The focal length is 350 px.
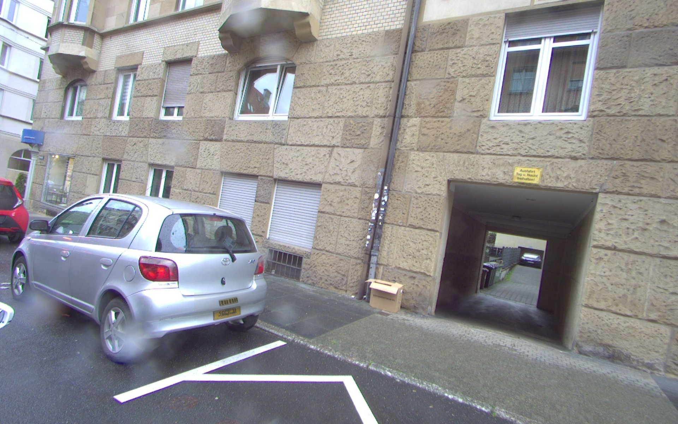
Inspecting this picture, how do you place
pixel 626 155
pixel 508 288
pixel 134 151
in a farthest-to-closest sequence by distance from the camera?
pixel 508 288
pixel 134 151
pixel 626 155

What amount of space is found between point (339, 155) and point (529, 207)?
14.8ft

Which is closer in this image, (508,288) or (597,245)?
(597,245)

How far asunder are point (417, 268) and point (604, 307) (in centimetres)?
274

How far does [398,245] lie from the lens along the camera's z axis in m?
6.55

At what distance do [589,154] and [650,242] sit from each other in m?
1.41

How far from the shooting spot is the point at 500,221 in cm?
1265

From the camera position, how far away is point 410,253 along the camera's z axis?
251 inches

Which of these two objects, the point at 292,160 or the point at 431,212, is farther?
the point at 292,160

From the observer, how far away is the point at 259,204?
8.46 meters

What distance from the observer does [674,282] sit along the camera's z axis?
4595 millimetres

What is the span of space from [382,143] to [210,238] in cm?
414

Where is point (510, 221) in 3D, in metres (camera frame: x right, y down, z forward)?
(5.95, 0.01, 12.18)

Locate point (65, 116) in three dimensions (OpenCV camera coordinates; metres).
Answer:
(-11.60, -4.25, 14.68)

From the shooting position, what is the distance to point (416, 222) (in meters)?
6.38

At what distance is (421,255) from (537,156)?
95.5 inches

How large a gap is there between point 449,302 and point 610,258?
563 centimetres

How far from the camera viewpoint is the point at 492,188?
640cm

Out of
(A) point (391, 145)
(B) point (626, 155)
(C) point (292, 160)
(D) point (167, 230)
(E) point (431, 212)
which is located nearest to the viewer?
(D) point (167, 230)

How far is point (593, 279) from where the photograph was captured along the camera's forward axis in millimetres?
5028

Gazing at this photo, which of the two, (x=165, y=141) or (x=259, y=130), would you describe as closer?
(x=259, y=130)

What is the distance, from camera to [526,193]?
631 centimetres

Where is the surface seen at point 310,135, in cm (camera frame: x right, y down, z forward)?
(-68, -186, 782)
